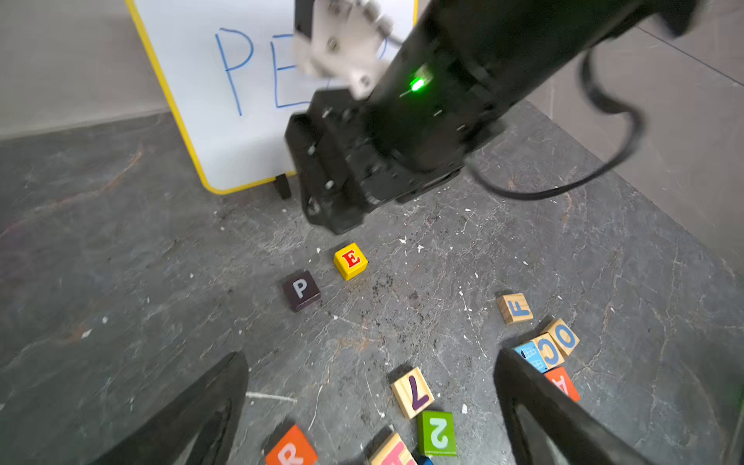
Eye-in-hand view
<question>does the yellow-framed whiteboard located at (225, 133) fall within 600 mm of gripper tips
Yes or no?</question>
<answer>Yes.</answer>
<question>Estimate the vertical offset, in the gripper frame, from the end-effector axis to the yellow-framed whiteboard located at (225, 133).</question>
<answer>Up: 41 mm.</answer>
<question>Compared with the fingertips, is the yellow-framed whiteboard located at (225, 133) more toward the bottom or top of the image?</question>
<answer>Top.</answer>
